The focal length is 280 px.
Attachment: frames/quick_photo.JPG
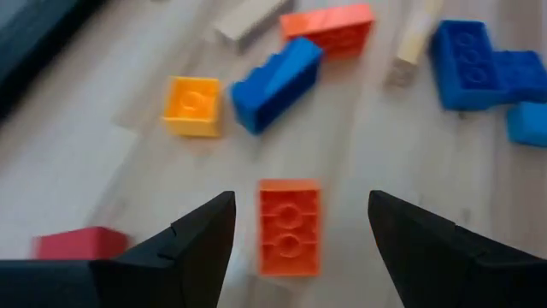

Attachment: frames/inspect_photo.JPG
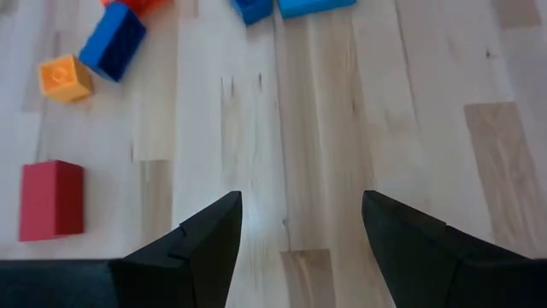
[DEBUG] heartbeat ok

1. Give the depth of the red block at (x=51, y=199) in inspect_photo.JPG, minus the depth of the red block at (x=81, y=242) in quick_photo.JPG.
8.4 cm
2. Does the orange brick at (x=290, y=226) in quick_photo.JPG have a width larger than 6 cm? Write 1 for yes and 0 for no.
0
